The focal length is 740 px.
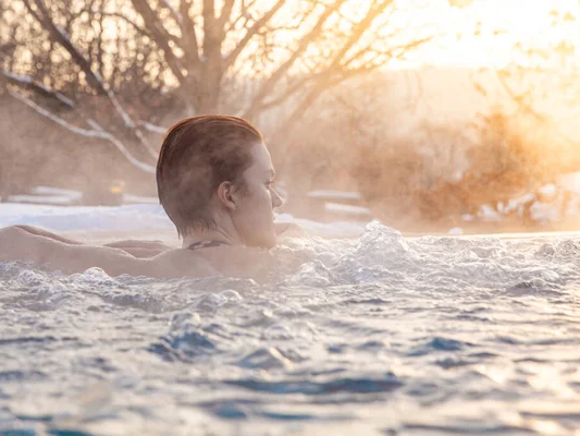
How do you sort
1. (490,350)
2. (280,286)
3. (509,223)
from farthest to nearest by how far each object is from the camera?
(509,223) → (280,286) → (490,350)

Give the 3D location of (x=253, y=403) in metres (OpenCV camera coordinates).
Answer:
(-0.07, 0.36, 1.42)

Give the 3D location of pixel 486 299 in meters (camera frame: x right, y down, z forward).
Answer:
(0.72, 0.30, 2.72)

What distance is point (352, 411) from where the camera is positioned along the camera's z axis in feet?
4.53

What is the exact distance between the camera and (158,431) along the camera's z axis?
4.21ft

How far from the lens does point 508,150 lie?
42.8 ft

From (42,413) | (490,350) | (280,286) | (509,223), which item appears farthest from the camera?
(509,223)

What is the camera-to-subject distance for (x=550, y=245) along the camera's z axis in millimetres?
3973

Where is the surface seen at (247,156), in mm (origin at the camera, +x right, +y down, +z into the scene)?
(-168, -244, 2947)

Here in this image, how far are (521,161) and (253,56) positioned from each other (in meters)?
5.37

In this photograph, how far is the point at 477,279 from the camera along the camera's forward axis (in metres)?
3.16

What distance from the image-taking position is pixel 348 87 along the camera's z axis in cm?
1451

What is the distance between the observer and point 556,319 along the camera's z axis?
231 centimetres

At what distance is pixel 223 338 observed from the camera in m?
1.92

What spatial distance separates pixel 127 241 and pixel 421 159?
33.8 ft

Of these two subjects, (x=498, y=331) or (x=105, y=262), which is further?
(x=105, y=262)

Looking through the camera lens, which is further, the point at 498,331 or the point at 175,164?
the point at 175,164

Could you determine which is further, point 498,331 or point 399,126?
point 399,126

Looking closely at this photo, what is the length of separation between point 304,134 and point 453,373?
12.3m

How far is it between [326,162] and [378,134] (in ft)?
3.54

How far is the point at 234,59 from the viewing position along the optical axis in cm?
940

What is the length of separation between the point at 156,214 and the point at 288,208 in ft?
11.9

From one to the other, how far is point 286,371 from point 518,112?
11.4 metres
